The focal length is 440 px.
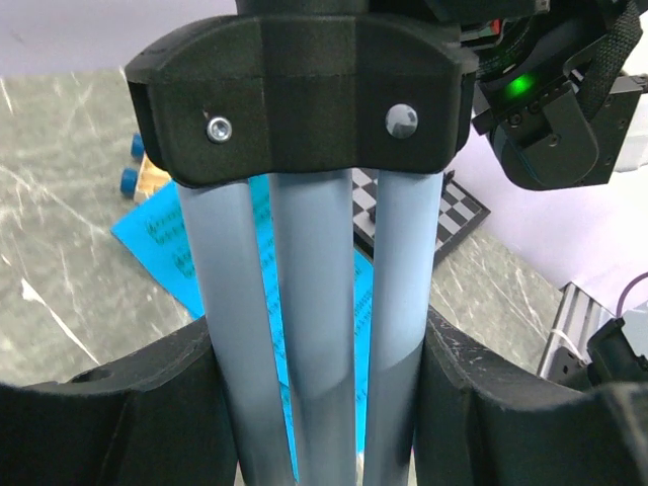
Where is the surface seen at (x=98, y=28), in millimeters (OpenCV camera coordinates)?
(-292, -279, 582)

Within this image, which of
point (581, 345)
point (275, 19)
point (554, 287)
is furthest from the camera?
point (554, 287)

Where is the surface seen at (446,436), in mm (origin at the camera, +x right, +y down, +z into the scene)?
(24, 39, 85)

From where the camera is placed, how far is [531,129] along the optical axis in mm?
204

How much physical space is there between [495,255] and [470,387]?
686 millimetres

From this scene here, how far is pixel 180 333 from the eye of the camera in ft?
0.339

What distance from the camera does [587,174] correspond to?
21.3cm

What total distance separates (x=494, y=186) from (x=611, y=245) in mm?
208

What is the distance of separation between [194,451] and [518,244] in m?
0.779

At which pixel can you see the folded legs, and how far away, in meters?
(311, 305), 0.097 meters

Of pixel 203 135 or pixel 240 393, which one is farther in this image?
pixel 240 393

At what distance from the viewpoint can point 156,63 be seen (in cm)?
7.0

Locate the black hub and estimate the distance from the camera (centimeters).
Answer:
(297, 91), 7.4 centimeters

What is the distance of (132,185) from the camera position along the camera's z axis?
46.8cm

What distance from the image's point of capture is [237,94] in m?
0.074

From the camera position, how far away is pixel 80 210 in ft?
1.466

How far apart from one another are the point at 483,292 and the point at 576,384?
0.562ft

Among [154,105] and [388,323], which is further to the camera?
[388,323]

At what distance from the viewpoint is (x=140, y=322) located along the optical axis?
0.391 metres
